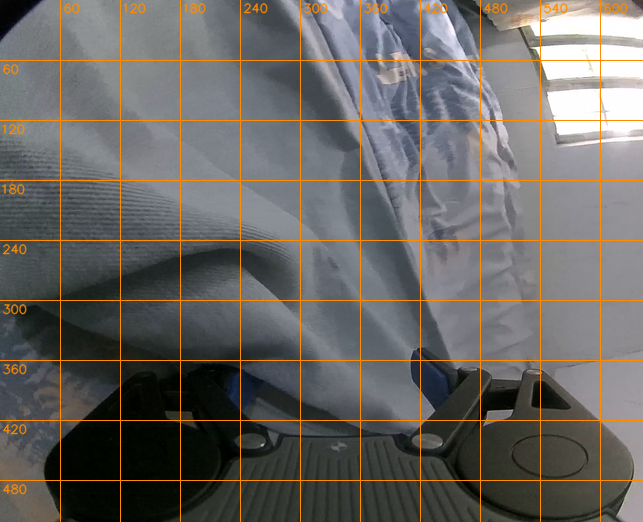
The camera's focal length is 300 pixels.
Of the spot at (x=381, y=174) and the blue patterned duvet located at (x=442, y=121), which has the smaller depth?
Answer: the spot at (x=381, y=174)
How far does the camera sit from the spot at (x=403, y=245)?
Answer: 12.1 inches
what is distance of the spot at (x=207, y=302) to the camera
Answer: 3.5 inches
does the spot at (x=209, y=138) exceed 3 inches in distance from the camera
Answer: yes
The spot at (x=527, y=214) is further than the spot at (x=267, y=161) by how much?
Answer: 31.8 inches
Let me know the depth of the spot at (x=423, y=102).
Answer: 20.7 inches
